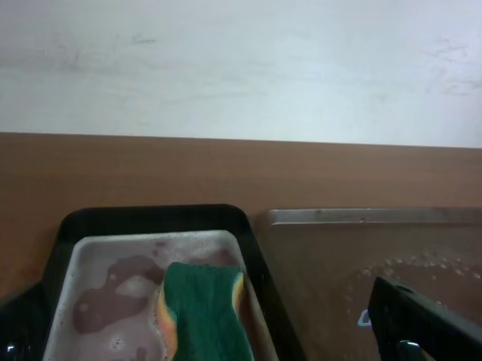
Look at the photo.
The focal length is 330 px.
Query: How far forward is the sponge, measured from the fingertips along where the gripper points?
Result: Around 13 centimeters to go.
